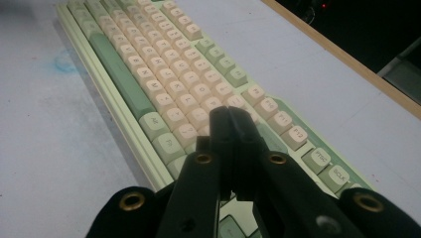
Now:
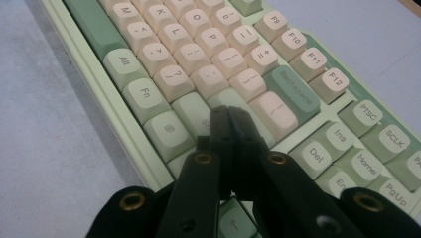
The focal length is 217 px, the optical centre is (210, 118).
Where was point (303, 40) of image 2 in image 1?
[275, 105]
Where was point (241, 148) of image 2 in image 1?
on the gripper
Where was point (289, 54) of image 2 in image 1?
[266, 115]
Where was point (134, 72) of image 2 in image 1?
[161, 129]
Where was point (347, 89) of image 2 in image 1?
[308, 140]
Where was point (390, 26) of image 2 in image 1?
[347, 88]
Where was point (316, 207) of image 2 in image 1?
on the gripper
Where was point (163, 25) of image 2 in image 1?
[179, 95]
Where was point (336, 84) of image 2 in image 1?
[298, 137]
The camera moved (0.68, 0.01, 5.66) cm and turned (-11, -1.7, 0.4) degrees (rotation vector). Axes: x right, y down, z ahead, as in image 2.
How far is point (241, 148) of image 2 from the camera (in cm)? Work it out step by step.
Same point in image 1: it moves with the camera, so can't triangulate
Estimated depth ≈ 7.7 cm
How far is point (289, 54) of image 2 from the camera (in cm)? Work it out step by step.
Same point in image 1: (266, 115)
Lens distortion: small
With the camera's turn undone = (266, 115) rotated by (11, 1.7, -0.4) degrees = (274, 72)
Shift in y = 72 - 54 = 18 px
Pixels from centre = 72 - 118 = -46 px
Depth = (focal length × move down - pixels from centre × move ahead) / shift = (217 × 0.01 - (-46) × 5.66) / 18 = (2.17 - (-260.36)) / 18 = 262.53 / 18 = 14.6 cm
